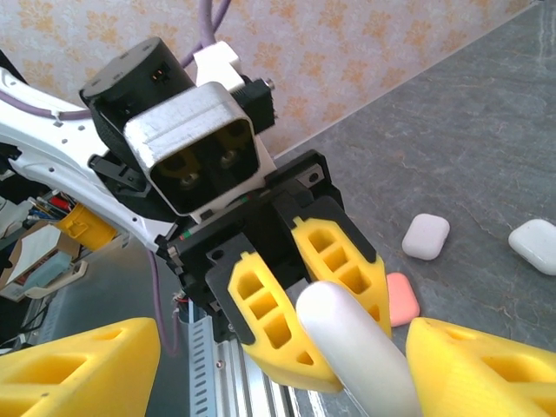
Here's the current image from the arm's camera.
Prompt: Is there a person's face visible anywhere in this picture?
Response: No, there isn't.

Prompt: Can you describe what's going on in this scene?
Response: A robot arm with a gripper is reaching over a grey surface, with a smooth white rounded object at its fingertips. A few small rounded objects lie on the surface nearby, and a patterned wall runs along the back. Assorted clutter can be seen off to the left.

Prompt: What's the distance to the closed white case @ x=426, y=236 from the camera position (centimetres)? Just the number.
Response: 40.5

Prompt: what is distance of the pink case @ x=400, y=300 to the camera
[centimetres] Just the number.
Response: 37.3

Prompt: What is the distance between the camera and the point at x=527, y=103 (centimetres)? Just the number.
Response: 48.1

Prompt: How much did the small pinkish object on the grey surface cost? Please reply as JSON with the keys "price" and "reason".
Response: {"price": null, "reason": "The photo doesn't show what it cost, so I can't tell."}

